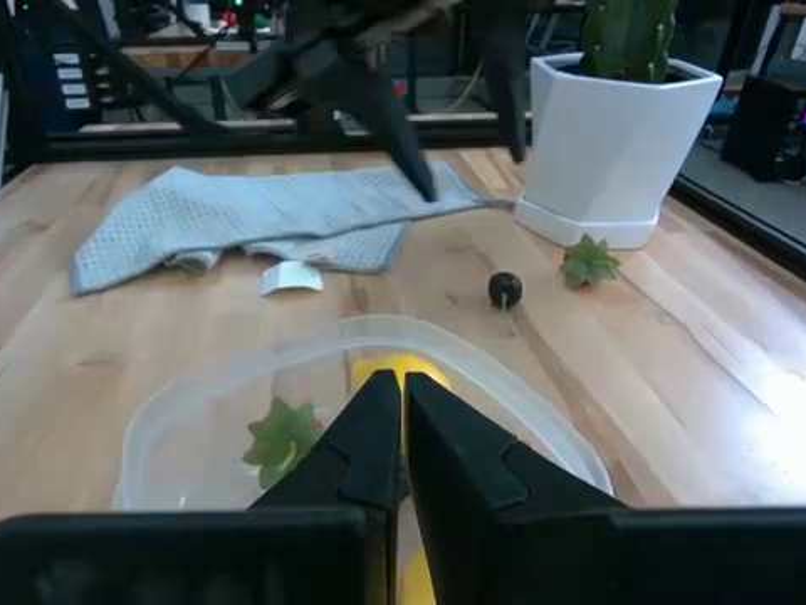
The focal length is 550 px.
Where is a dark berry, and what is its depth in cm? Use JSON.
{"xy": [502, 289], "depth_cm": 38.7}
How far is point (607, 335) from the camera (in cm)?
36.5
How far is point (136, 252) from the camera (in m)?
0.442
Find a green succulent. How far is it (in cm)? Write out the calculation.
Pixel: (591, 261)
Edges: (565, 279), (608, 250)
Size in pixels = sqrt((608 - 565)^2 + (279 - 250)^2) = 52 px
True size ≈ 3.7 cm
Depth = focal length * true size / size in pixels = 550 * 3.7 / 52 = 39.1 cm
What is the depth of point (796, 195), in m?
2.951
